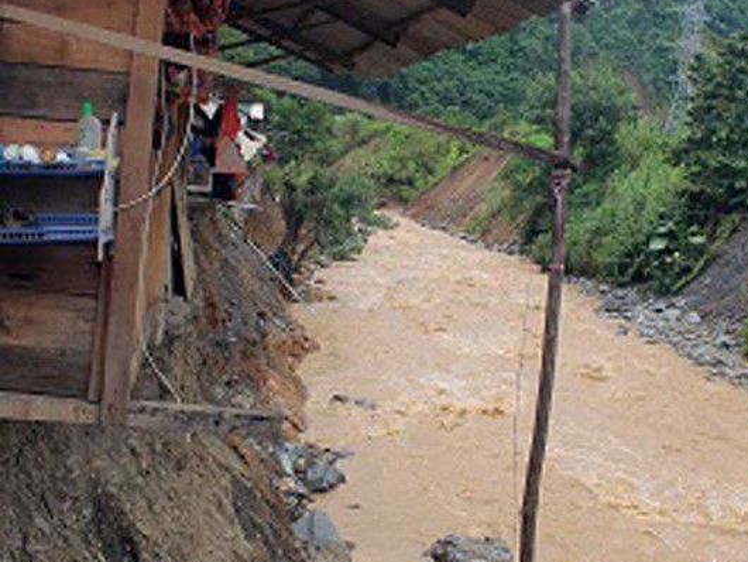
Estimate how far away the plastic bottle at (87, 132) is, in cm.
262.7
